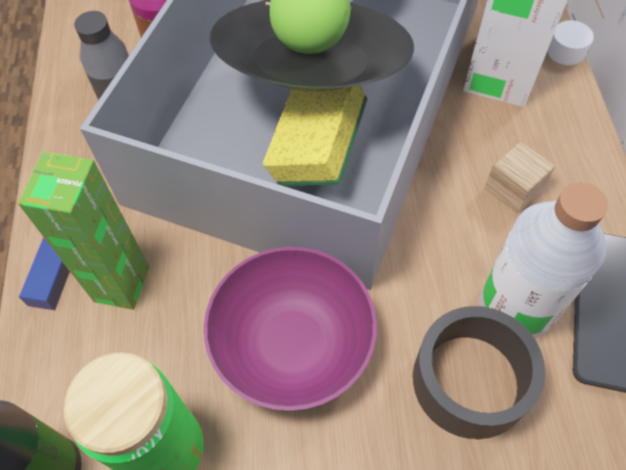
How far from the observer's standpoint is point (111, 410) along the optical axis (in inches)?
15.68

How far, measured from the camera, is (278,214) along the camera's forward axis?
1.762 ft

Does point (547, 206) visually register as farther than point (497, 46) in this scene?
No

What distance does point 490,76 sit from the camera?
26.50 inches

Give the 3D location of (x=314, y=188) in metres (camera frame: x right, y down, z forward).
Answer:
(0.001, -0.045, 0.644)

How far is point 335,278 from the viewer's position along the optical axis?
570mm

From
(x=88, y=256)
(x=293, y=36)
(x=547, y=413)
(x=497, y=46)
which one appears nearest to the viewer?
(x=88, y=256)

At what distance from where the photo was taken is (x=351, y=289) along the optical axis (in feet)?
1.838

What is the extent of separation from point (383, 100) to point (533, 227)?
0.916ft

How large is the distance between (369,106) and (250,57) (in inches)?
5.66

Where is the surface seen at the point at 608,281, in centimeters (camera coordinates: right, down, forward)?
(25.8, 4.1, 58.6)

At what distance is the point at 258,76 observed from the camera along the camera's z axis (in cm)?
55.8

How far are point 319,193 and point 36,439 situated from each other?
1.088 ft

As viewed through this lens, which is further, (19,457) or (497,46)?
(497,46)

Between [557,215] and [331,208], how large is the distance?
158mm

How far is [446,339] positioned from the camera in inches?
22.14

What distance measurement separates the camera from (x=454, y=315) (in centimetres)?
53.0
